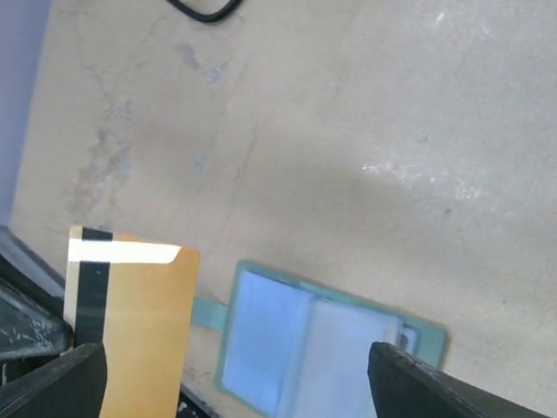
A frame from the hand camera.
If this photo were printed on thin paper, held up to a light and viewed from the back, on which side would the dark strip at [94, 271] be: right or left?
Right
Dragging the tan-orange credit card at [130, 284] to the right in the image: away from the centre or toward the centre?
Toward the centre
